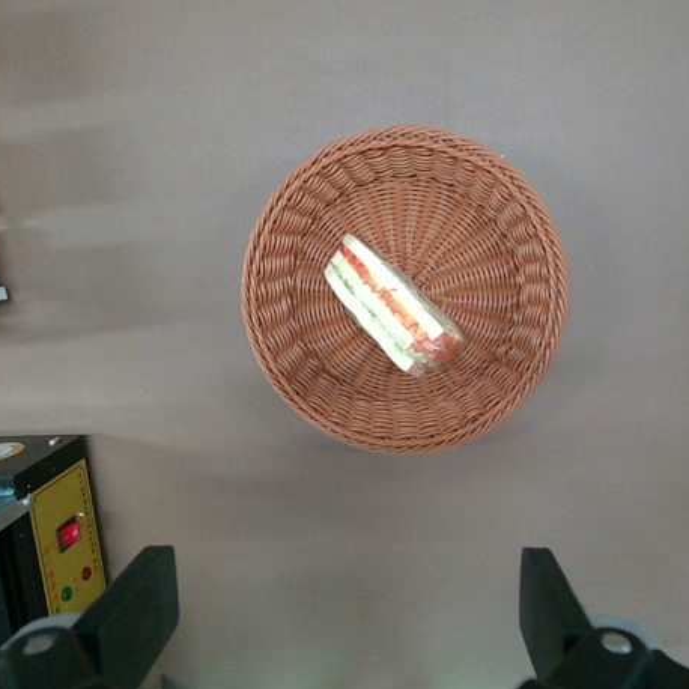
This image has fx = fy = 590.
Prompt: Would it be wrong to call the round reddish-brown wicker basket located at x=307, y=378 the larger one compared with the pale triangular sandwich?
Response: No

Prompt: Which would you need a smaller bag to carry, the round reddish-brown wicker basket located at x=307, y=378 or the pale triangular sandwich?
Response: The pale triangular sandwich

